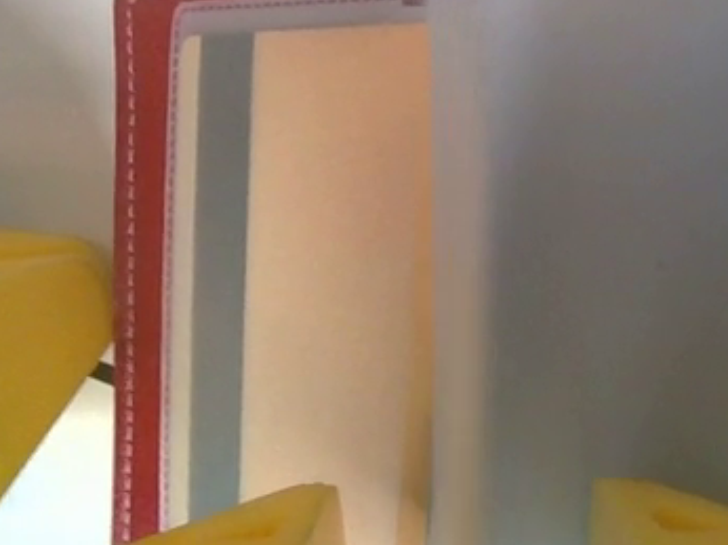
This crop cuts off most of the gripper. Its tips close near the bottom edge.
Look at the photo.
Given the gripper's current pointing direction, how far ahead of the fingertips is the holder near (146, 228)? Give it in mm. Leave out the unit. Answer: 52
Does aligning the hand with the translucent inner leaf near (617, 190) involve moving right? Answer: yes
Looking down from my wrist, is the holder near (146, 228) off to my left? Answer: yes
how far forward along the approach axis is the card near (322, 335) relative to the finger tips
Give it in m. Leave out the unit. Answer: 0.027
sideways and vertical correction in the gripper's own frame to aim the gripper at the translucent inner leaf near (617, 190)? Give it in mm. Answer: 17 right, 33 up
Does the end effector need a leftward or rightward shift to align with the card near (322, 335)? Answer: left
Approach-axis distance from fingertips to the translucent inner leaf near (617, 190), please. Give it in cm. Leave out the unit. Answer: 1.8
